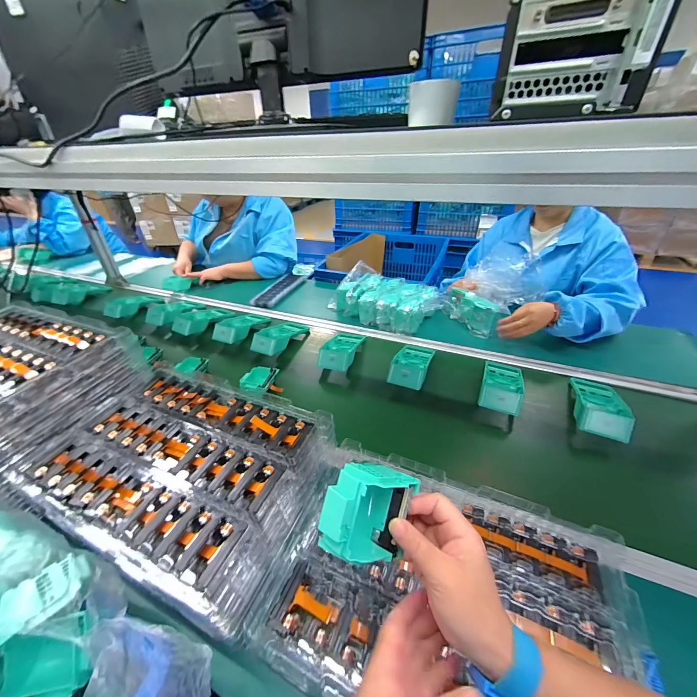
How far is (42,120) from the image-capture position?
785mm

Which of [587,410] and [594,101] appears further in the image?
[587,410]

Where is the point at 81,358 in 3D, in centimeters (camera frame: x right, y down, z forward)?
(-44.2, 1.6, 50.1)

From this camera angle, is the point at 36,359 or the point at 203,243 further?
the point at 203,243

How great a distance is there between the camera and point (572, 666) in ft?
0.793

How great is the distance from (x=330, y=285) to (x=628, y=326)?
1004 mm

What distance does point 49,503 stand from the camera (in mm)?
386

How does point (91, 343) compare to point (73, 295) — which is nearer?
point (91, 343)

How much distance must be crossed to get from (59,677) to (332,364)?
0.609m

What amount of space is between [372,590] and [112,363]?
1.805 ft

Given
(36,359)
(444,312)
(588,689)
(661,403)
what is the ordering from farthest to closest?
(444,312), (661,403), (36,359), (588,689)

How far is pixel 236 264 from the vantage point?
1.307 m

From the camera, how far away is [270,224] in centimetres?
132.3

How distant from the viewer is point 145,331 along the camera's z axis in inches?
40.42

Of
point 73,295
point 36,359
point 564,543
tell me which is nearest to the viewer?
point 564,543

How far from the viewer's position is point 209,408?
1.687 ft

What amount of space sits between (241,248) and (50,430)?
3.384ft

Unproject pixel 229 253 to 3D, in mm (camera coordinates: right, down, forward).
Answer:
(-521, -412, 1341)

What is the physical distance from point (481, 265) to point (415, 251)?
2.587 feet

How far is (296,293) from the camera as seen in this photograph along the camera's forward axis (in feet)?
3.881

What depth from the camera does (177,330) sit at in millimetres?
931

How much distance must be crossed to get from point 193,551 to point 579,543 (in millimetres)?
481

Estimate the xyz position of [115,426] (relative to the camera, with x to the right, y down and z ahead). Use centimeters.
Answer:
(-37.3, 12.4, 48.4)
